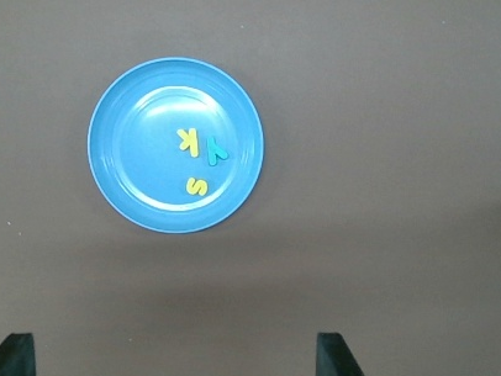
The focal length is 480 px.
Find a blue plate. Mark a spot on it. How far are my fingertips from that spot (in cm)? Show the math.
Where the fingertips would meet: at (177, 343), depth ≈ 16.4 cm
Blue plate: at (174, 132), depth ≈ 55.1 cm
Ahead = object depth − fingertip depth = 55.1 − 16.4 = 38.7 cm
Right of the fingertips ≈ -2.7 cm
Down from the fingertips ≈ -9.8 cm
Total distance = √(ahead² + right² + down²) = √(38.7² + (-2.7)² + (-9.8)²) = 40.0 cm
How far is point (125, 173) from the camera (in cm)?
55.2
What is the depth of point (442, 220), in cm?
55.9
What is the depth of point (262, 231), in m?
0.563
